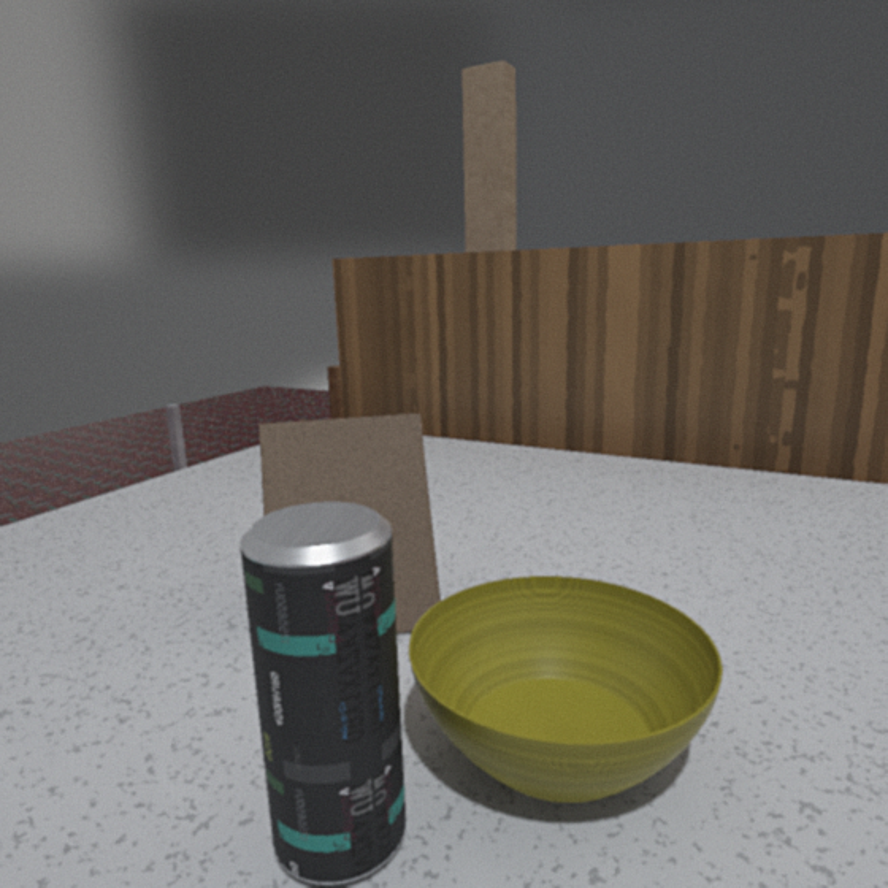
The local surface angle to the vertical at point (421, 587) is 29°.
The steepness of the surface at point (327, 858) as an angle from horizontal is 90°.
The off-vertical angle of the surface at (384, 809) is 0°.
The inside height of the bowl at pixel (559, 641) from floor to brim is 48 millimeters.
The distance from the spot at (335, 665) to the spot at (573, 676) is 179 millimeters.
